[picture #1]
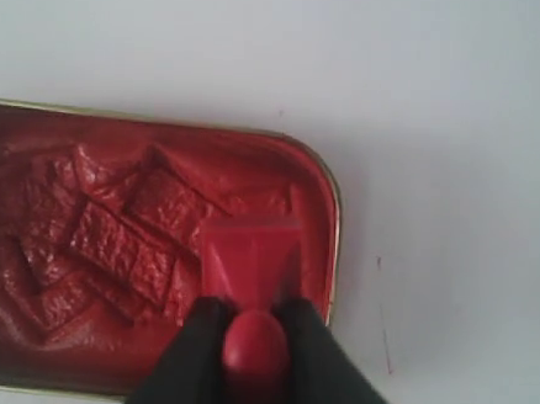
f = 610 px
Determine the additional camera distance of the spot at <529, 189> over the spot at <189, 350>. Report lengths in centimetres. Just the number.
9.9
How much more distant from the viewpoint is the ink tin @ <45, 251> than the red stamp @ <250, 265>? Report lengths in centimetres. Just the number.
7.4
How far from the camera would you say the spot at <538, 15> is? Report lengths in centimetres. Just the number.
20.5
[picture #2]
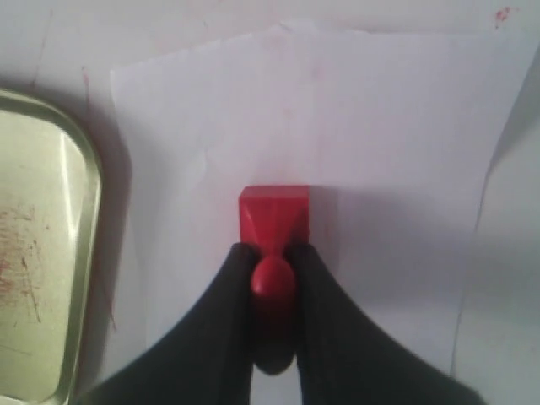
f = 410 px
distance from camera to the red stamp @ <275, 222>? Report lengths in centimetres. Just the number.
10.8
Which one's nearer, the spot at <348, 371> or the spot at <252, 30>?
spot at <348, 371>
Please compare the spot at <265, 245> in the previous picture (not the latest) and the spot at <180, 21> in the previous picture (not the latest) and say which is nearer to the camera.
spot at <265, 245> in the previous picture (not the latest)
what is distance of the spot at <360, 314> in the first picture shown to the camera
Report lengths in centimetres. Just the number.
19.7
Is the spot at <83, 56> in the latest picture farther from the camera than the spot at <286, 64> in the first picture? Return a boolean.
False
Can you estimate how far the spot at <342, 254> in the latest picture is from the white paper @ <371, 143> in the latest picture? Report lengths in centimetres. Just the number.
3.6
